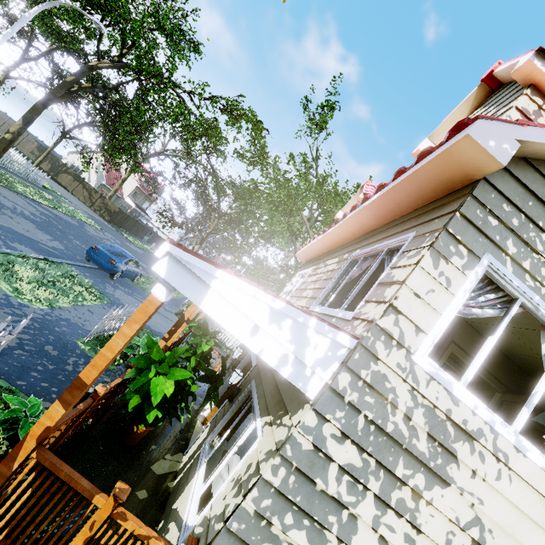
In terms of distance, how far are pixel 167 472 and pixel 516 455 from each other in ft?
16.2

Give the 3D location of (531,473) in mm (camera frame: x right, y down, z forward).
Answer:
(2611, 2028, 2744)

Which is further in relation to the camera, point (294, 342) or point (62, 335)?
point (62, 335)

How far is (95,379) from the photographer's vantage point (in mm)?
2545

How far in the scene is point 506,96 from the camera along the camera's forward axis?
13.6 ft

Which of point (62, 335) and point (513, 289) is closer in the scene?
point (513, 289)

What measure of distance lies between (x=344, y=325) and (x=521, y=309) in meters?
1.94

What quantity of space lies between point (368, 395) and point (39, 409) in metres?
4.52

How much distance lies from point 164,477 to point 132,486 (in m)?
0.69

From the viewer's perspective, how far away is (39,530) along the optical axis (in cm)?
239

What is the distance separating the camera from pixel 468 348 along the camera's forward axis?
5.98 metres

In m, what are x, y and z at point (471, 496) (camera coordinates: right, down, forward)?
(1.93, 2.18, 2.65)

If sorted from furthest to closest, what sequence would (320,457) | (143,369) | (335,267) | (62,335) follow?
(62,335), (335,267), (143,369), (320,457)

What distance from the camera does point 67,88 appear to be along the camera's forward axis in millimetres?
15227

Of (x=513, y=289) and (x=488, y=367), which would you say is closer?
(x=513, y=289)

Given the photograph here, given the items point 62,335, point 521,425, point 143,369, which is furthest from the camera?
point 62,335

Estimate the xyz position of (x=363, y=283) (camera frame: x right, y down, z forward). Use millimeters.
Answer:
(1290, 151, 3875)

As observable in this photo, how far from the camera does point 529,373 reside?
19.8 ft

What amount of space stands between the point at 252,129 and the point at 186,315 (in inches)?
649

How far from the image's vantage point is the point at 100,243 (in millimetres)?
20016

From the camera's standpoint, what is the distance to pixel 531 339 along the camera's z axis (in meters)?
4.91

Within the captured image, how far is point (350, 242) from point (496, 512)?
4.78 meters

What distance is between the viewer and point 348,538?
8.18ft
